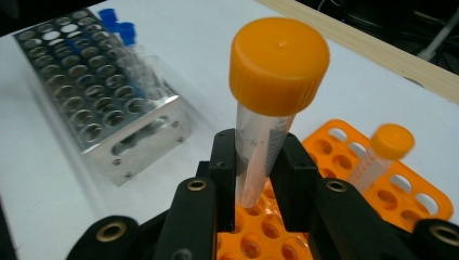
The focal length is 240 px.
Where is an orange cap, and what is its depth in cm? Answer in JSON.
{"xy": [392, 139], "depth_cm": 13.5}
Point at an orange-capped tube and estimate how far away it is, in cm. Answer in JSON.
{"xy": [279, 48], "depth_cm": 4.1}
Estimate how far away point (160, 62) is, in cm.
38.3
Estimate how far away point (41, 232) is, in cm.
23.6
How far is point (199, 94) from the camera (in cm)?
33.8
